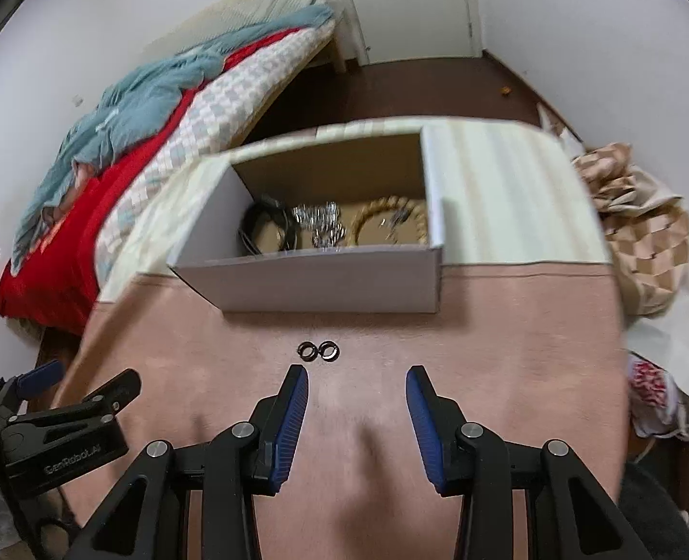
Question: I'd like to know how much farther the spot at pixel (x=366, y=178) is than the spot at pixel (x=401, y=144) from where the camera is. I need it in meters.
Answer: 0.033 m

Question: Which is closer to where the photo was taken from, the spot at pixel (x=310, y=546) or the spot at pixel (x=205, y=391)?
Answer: the spot at pixel (x=310, y=546)

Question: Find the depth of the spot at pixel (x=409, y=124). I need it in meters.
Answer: 0.329 m

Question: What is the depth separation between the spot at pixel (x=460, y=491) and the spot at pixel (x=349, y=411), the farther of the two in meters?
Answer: 0.117 m

